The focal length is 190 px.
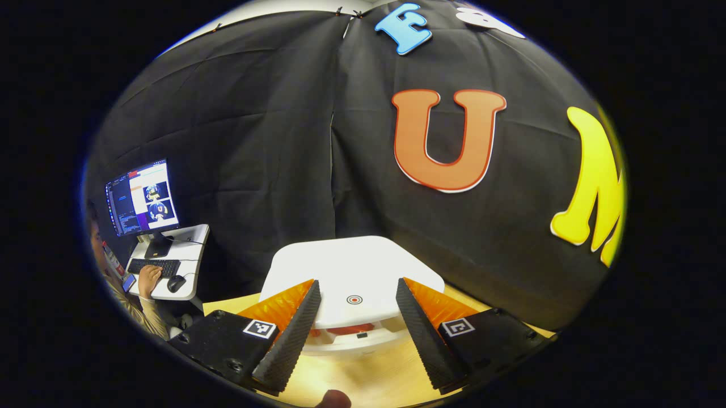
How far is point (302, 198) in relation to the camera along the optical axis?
0.688 meters

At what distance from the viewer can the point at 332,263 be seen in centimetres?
22.6

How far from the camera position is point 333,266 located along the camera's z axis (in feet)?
0.722

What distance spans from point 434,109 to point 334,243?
41.7cm

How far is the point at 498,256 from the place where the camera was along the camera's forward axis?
0.312m

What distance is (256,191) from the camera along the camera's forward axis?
2.035ft

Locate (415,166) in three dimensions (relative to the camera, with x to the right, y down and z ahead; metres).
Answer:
(0.137, -0.121, 0.435)

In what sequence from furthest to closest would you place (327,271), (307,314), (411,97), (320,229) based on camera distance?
(320,229)
(411,97)
(327,271)
(307,314)

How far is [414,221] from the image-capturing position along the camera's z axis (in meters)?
0.480

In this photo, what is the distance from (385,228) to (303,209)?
1.131ft

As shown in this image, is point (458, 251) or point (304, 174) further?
point (304, 174)

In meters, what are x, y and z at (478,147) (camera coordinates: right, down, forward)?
(0.252, -0.151, 0.310)

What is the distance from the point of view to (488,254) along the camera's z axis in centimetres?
33.5

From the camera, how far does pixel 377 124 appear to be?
48.4 centimetres

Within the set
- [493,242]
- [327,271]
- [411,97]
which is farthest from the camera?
[411,97]

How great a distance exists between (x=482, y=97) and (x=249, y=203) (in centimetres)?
84.5

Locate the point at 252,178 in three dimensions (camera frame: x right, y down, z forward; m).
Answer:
(-0.418, -0.131, 0.595)

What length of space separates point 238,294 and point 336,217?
2.586ft

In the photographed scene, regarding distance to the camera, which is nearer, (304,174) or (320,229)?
(304,174)

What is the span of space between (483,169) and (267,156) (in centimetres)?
67.3

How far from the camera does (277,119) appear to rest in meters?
0.530

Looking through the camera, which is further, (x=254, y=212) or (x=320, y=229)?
(x=320, y=229)

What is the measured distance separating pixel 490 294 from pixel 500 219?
26.1cm
